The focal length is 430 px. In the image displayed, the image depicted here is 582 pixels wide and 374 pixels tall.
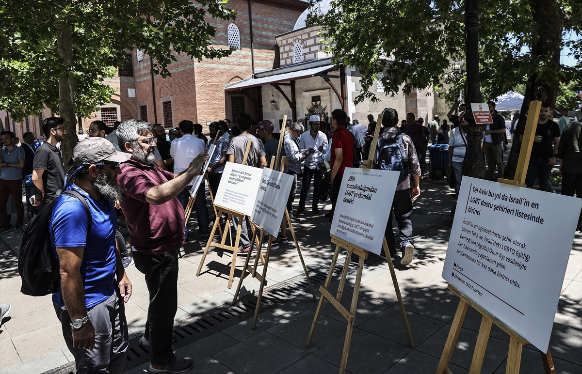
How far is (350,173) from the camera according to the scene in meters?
3.89

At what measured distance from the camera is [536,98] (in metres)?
10.4

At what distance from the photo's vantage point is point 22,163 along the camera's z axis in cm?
930

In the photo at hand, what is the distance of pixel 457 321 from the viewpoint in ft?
8.35

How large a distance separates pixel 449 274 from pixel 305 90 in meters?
21.8

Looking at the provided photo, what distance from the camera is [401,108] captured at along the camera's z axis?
24875 millimetres

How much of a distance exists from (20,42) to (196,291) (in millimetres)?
5050

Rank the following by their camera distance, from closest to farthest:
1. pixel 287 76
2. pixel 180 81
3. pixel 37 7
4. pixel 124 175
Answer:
1. pixel 124 175
2. pixel 37 7
3. pixel 287 76
4. pixel 180 81

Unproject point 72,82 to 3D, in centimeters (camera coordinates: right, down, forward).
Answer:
(-464, -223, 908)

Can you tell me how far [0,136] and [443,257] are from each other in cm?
1063

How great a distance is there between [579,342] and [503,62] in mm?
7967

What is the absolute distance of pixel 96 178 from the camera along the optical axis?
8.26ft

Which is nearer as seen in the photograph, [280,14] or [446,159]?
[446,159]

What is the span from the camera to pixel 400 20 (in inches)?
371

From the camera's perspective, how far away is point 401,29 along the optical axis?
30.5ft

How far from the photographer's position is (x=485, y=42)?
9.95 meters

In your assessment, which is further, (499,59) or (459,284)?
(499,59)

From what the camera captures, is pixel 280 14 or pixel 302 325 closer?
pixel 302 325

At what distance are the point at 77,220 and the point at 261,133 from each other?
6.33 metres

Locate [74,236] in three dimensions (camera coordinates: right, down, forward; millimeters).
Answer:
(-1163, 265, 2301)

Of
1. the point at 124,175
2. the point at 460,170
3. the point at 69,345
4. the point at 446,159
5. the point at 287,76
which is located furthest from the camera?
the point at 287,76

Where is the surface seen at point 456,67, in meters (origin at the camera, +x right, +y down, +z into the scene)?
(8.06, -5.82, 20.81)

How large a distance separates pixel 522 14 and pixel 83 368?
9397 millimetres
